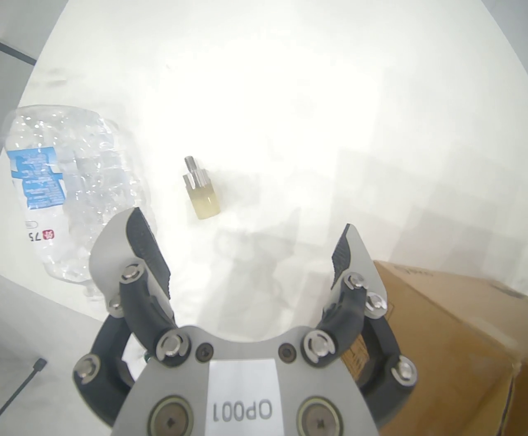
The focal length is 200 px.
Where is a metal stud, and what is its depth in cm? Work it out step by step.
Pixel: (201, 194)
Edge pixels: (187, 156), (211, 217)
Size in pixels = √((211 − 187)² + (217 − 156)²) = 66 px
True size ≈ 6.3 cm
Distance = focal length × true size ÷ size in pixels = 200 × 6.3 ÷ 66 = 19.1 cm
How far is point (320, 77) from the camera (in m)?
0.20
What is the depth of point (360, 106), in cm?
21.0
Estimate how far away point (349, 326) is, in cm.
6.9
